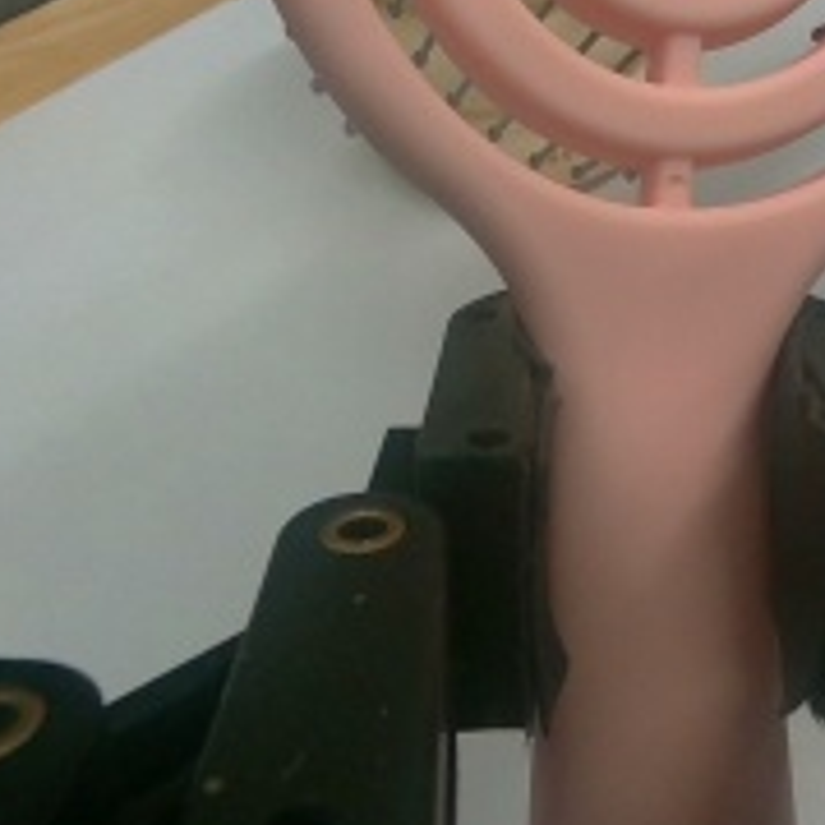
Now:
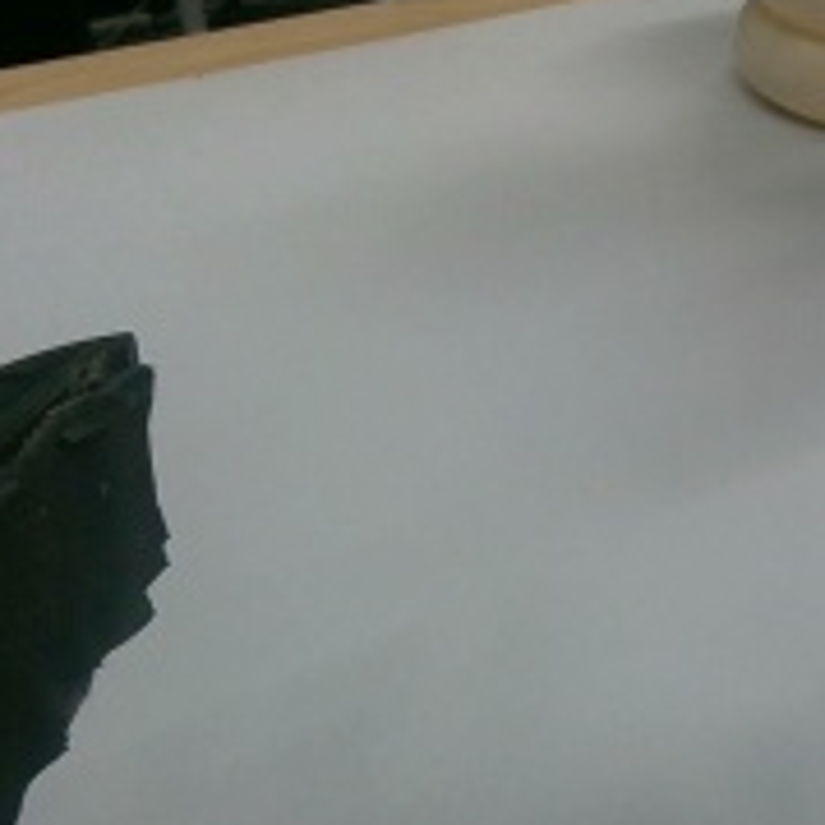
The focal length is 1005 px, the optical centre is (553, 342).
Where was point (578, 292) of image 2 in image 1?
[181, 588]
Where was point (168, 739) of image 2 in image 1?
out of view
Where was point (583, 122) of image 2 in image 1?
[185, 260]
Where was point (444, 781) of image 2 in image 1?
out of view
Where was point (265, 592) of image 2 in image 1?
out of view
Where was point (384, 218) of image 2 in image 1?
out of view
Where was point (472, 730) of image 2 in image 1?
out of view
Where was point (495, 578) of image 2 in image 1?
out of view
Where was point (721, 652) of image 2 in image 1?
out of view
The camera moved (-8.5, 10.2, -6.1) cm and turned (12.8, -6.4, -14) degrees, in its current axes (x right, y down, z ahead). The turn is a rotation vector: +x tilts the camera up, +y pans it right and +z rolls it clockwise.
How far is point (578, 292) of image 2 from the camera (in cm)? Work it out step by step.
In image 1: (181, 588)
Lens distortion: small
With the camera's turn undone = (181, 588) rotated by (-12.8, 6.4, 14) degrees = (205, 736)
Disparity in y = 736 − 292 = 444 px
Pixels from centre = 736 − 342 = 394 px
Depth = (focal length × move down − pixels from centre × move ahead) ÷ disparity = (1005 × 10.2 − 394 × (-6.1)) ÷ 444 = (10251 − (-2403.4)) ÷ 444 = 12654.4 ÷ 444 = 28.5 cm
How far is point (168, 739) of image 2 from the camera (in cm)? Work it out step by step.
In image 1: out of view, so can't triangulate
Depth ≈ 17.9 cm
